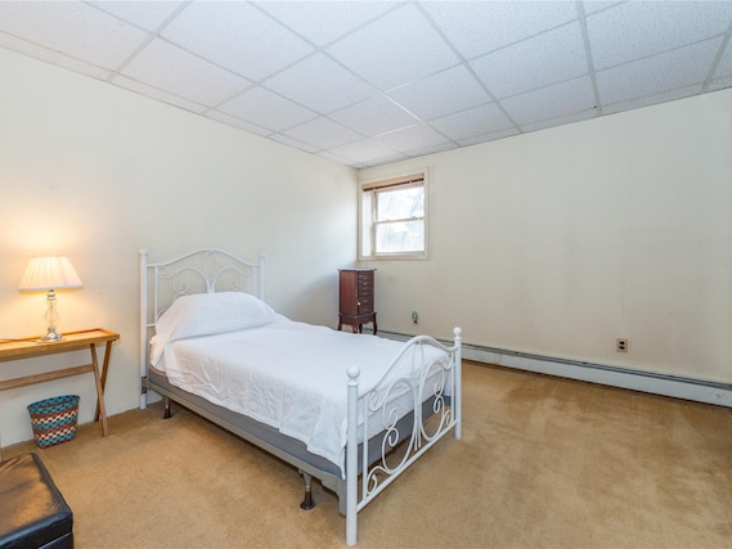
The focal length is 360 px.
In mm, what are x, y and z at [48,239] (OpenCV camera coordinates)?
(-2128, -234, 2460)

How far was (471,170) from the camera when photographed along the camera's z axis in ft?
13.1

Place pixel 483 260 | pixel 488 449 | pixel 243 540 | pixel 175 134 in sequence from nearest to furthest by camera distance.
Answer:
pixel 243 540 < pixel 488 449 < pixel 175 134 < pixel 483 260

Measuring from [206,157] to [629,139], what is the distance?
3.76 meters

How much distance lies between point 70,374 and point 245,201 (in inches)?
77.5

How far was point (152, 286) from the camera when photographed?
117 inches

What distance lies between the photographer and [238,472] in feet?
6.57

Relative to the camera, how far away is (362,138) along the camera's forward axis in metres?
3.74

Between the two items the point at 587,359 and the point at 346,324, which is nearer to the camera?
the point at 587,359

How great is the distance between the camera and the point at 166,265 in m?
3.03

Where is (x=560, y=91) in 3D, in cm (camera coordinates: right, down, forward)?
(152, -142, 272)

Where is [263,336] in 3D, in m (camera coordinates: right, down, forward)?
(-0.80, 0.48, 2.82)

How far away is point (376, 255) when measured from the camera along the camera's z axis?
490 cm

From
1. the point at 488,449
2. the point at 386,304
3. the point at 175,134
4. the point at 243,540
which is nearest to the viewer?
the point at 243,540

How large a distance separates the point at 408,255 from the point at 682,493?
3.30m

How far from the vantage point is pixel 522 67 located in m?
2.38

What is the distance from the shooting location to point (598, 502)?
1700 mm

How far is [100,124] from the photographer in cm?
267

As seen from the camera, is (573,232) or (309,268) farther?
(309,268)

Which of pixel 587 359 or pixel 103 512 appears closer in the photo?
pixel 103 512

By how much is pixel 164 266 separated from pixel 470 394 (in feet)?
9.28

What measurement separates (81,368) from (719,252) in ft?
15.7

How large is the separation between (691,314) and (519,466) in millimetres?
2099
